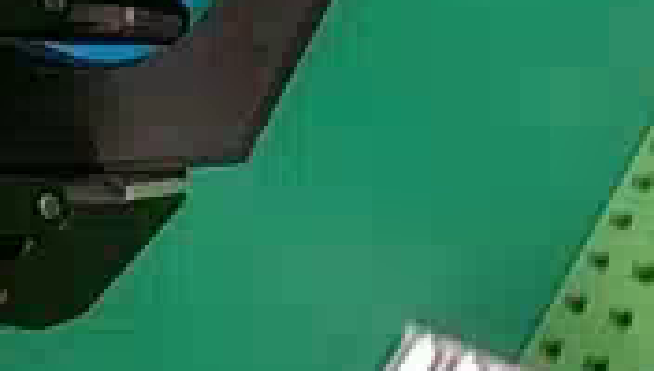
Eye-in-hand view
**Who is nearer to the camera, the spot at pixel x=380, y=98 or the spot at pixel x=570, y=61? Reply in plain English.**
Between the spot at pixel x=380, y=98 and the spot at pixel x=570, y=61, the one that comes first in depth is the spot at pixel x=380, y=98.

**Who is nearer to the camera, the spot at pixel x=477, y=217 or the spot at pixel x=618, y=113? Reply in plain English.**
Between the spot at pixel x=477, y=217 and the spot at pixel x=618, y=113, the one that comes first in depth is the spot at pixel x=477, y=217.

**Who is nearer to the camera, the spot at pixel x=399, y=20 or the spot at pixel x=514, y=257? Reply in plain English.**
Between the spot at pixel x=399, y=20 and the spot at pixel x=514, y=257, the one that comes first in depth is the spot at pixel x=399, y=20.

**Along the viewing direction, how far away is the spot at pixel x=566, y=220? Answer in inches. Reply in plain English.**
The photo places the spot at pixel x=566, y=220 at a depth of 29.5 inches.

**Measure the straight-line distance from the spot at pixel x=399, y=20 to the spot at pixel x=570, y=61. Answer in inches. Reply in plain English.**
The distance from the spot at pixel x=399, y=20 to the spot at pixel x=570, y=61 is 8.6 inches.

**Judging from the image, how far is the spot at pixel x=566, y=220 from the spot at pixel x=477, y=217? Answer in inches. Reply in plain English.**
The spot at pixel x=566, y=220 and the spot at pixel x=477, y=217 are 5.3 inches apart.

